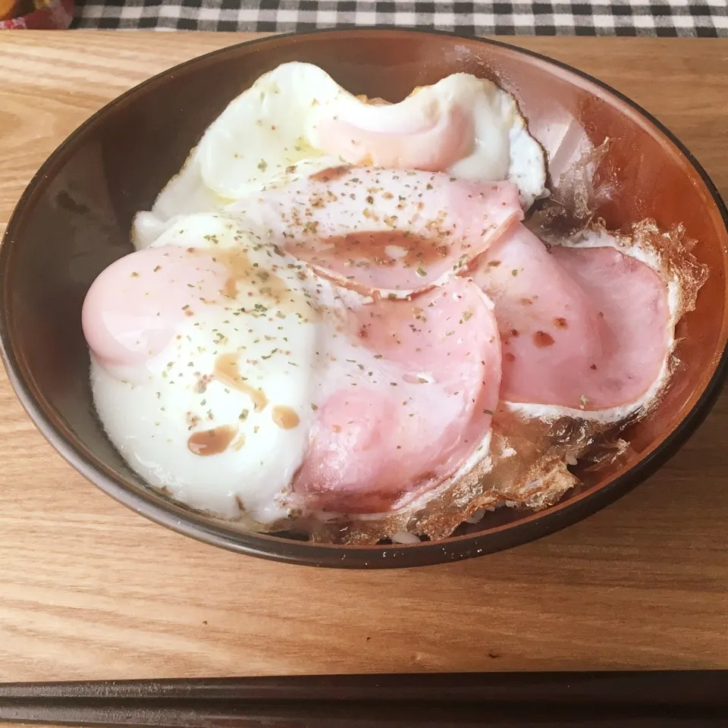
**Question:** need distance the ham slice at (384, 225) to the fried egg at (353, 135)
In inches, please. A rough figure will do.
**Answer:** roughly 1 in

**Question:** Guess how far the fried egg at (353, 135) is from the lens. In inches, please. A rough figure will do.
**Answer:** Close to 12 in.

**Question:** distance from camera to the ham slice at (384, 225)? In inches, please. A rough figure will do.
**Answer:** Estimated at 11 in.

**Question:** Could you estimate how far point (541, 277) is from the camera? In inches, please. A rough figure will do.
**Answer:** Its depth is about 11 in.

**Question:** Does point (461, 610) lie beyond 20 in of the camera?
**Answer:** No.

**Question:** How distant is point (461, 610) from point (631, 234)? In inches, please. A rough figure will do.
**Answer:** It's about 4 in.

**Question:** how far away is point (631, 234) from the camera in this shot
In inches, please. A rough figure will do.
**Answer:** Its depth is about 11 in.

**Question:** What's the camera's distance to point (635, 424)? In inches, please. A rough figure will do.
**Answer:** Roughly 10 in from the viewpoint.

